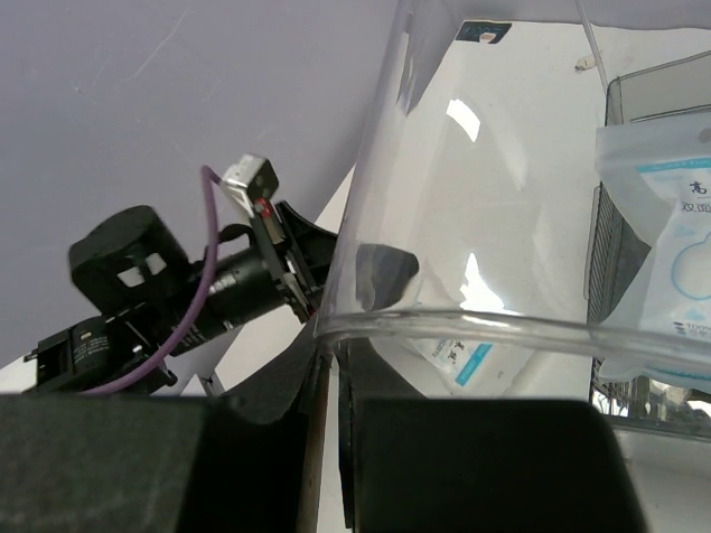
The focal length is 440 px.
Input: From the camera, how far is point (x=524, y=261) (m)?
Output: 0.458 metres
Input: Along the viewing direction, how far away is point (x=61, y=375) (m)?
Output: 0.304 metres
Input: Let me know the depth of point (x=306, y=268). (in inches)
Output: 13.7 inches
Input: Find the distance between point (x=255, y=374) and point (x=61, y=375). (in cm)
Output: 28.7 centimetres
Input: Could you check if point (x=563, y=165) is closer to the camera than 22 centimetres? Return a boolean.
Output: False
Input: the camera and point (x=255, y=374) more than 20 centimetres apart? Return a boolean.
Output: False
